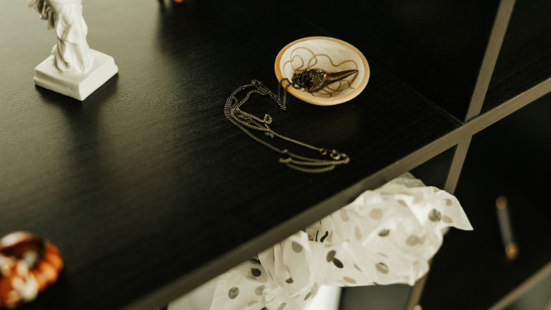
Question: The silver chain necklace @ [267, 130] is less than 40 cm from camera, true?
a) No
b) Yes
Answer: a) No

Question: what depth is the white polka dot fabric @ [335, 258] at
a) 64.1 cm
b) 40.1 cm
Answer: a) 64.1 cm

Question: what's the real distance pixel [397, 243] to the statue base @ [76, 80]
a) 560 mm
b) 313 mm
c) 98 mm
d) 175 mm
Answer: b) 313 mm

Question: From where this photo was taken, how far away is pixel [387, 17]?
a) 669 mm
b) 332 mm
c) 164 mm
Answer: a) 669 mm

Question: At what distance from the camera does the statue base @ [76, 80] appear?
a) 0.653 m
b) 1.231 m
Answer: a) 0.653 m

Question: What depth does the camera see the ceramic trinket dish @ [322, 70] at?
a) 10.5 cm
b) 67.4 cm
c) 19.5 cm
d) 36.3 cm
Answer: b) 67.4 cm

